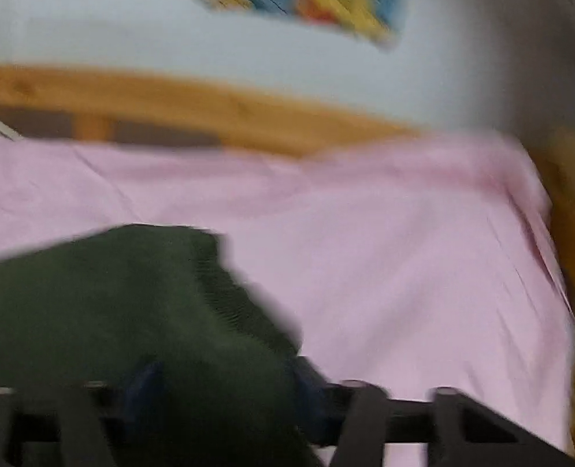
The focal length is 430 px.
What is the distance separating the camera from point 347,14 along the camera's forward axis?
0.473m

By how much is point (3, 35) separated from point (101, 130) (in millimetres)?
249

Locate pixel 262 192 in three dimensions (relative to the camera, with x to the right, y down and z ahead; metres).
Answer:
(-0.025, -0.043, 0.446)

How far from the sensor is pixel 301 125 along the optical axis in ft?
1.543

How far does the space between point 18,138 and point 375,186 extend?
0.448 metres

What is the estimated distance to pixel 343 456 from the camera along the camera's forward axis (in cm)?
6.4

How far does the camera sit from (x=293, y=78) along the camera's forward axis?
1.684ft

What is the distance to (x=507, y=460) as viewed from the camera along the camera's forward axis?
6.0 cm

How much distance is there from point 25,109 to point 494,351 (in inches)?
22.93

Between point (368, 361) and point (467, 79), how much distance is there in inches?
15.55

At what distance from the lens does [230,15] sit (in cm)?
48.0

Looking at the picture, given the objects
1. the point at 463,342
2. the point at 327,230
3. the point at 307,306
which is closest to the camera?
the point at 463,342

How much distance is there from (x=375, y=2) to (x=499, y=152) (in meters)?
0.228

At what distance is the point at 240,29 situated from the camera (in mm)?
489

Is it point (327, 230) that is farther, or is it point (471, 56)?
point (471, 56)

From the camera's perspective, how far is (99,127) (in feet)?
1.590

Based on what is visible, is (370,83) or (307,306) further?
(370,83)

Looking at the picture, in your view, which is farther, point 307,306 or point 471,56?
point 471,56

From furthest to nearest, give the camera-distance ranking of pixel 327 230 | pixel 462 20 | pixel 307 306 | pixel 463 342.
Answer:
pixel 462 20 → pixel 327 230 → pixel 307 306 → pixel 463 342

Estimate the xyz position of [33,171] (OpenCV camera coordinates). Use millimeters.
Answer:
(-296, -78, 442)

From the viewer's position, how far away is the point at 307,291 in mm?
346

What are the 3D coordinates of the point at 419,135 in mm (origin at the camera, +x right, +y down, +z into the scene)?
(148, -108, 453)

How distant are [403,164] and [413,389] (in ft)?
0.819
